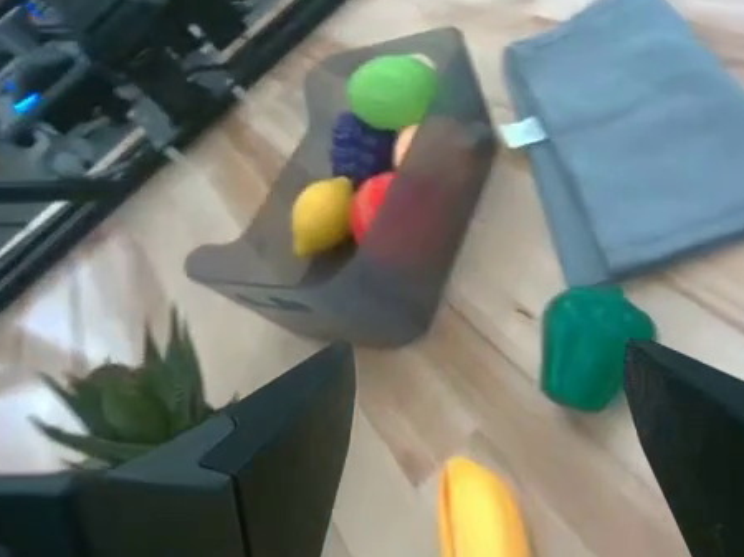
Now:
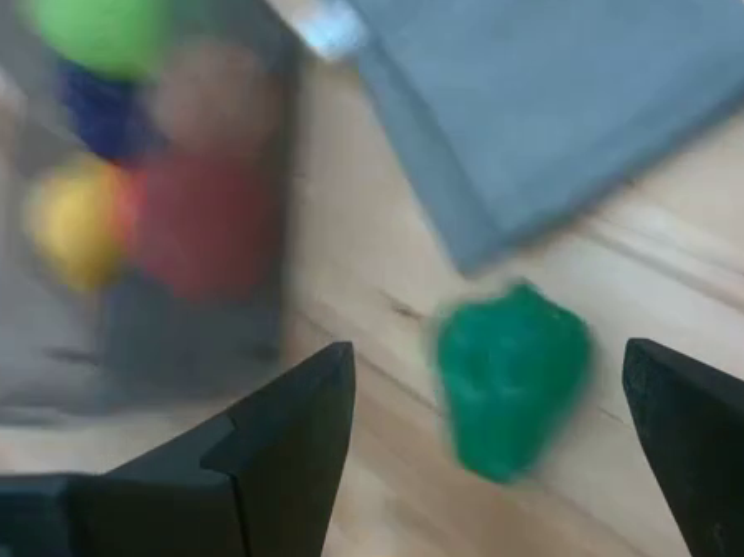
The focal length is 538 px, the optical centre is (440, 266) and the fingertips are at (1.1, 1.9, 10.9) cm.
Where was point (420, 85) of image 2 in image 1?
[575, 171]
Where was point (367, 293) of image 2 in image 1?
[500, 296]
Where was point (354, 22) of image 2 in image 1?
[538, 129]
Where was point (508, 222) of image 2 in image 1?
[614, 263]
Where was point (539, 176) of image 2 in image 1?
[643, 237]
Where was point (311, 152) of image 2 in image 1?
[488, 206]
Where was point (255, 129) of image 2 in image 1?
[458, 176]
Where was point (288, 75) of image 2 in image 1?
[485, 154]
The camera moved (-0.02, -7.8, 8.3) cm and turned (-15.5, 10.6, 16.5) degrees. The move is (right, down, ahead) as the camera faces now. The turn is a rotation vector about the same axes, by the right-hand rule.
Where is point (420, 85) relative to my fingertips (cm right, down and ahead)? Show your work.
Match in image 1: (575, 171)
Lens distortion: small
With the camera's turn undone = (575, 171) rotated by (15.5, -10.6, -16.5) degrees = (425, -8)
Shift in y = -8 - 85 = -93 px
Pixels from centre = -8 - 266 = -274 px
Depth = (focal length * move down - pixels from centre * move ahead) / shift = (538 * (-7.8) - (-274) * 8.3) / (-93) = (-4196.4 - (-2274.2)) / (-93) = -1922.2 / (-93) = 20.7 cm
Right of the camera = (x - centre x) * depth / focal length = (420 - 440) * 20.7 / 538 = -0.8 cm
Down from the camera = (y - centre y) * depth / focal length = (85 - 266) * 20.7 / 538 = -7.0 cm
Offset = (right, down, depth) - fingertips = (-0.8, -7.0, 20.7) - (1.1, 1.9, 10.9) = (-1.9, -8.9, 9.8) cm
Between the fingers? no
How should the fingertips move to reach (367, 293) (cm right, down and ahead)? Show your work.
Match in image 1: (500, 296)
Lens distortion: small
With the camera's turn undone = (500, 296) rotated by (15.5, -10.6, -16.5) degrees = (386, 146)
Shift in y = 146 - 293 = -147 px
Pixels from centre = 146 - 266 = -120 px
Depth = (focal length * move down - pixels from centre * move ahead) / shift = (538 * (-7.8) - (-120) * 8.3) / (-147) = (-4196.4 - (-996)) / (-147) = -3200.4 / (-147) = 21.8 cm
Right of the camera = (x - centre x) * depth / focal length = (367 - 440) * 21.8 / 538 = -3.0 cm
Down from the camera = (y - centre y) * depth / focal length = (293 - 266) * 21.8 / 538 = 1.1 cm
Offset = (right, down, depth) - fingertips = (-3.0, 1.1, 21.8) - (1.1, 1.9, 10.9) = (-4.1, -0.8, 10.9) cm
Between the fingers? no
